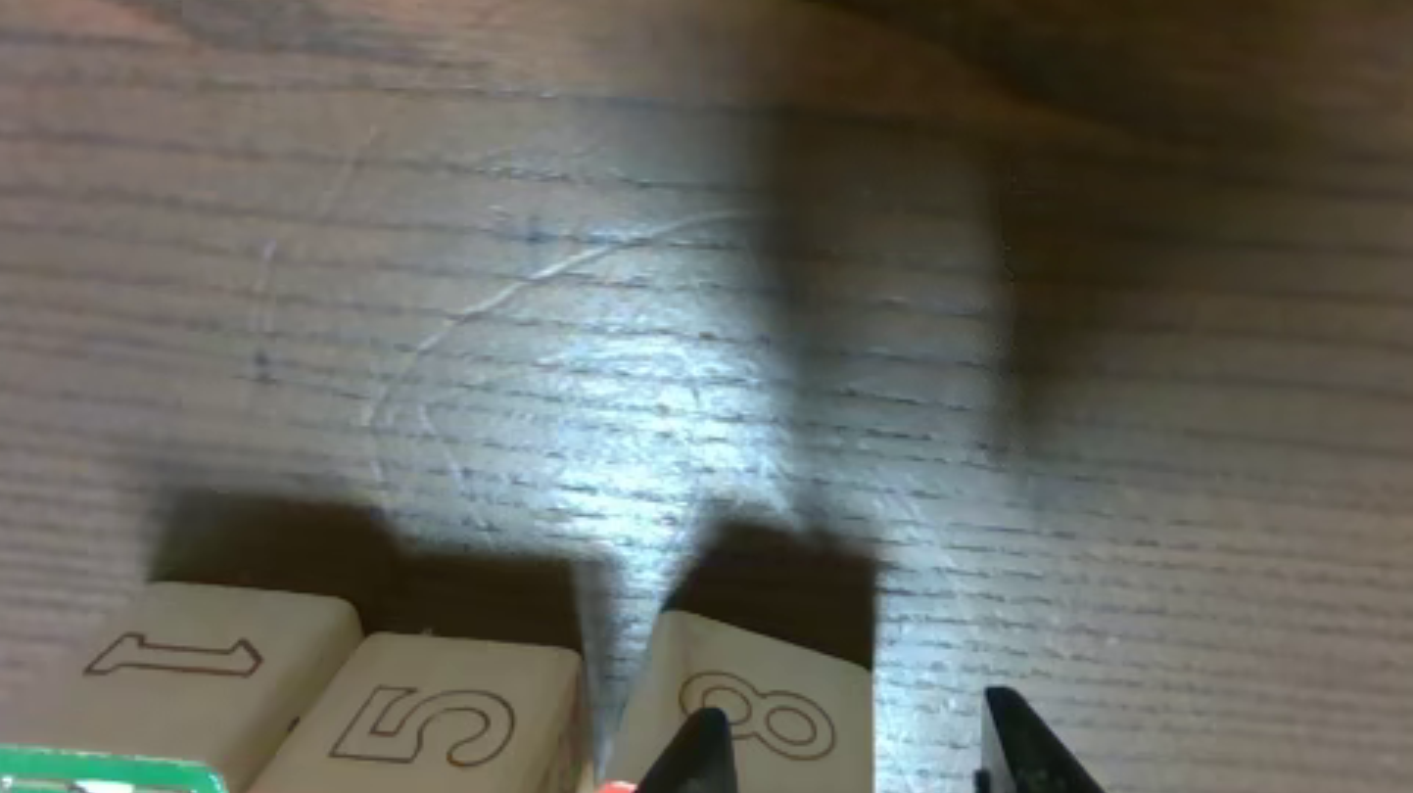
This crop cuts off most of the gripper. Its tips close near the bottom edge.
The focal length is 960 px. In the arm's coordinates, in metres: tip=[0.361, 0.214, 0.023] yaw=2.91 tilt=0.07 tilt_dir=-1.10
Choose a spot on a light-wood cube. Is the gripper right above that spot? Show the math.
Light-wood cube: pixel (791, 691)
Going straight down, the gripper lands at: (841, 611)
Error right in the picture ≈ -0.006 m
Error up in the picture ≈ -0.006 m
Picture right, in the arm's axes = (cos(yaw), sin(yaw)) = (cos(2.91), sin(2.91)) = (-0.973, 0.230)
Picture up, in the arm's axes = (-sin(yaw), cos(yaw)) = (-0.230, -0.973)
Move = error right × picture right + error up × picture up = -0.006 × (-0.973, 0.230) + (-0.006) × (-0.230, -0.973) = (0.007, 0.004) m
Target = tip + move = (0.361, 0.214) + (0.007, 0.004) = (0.368, 0.218) m
Length of the move = √(0.007² + 0.004²) = 0.008 m
Lined up (within 0.02 m)? 0.008 < 0.02, so yes
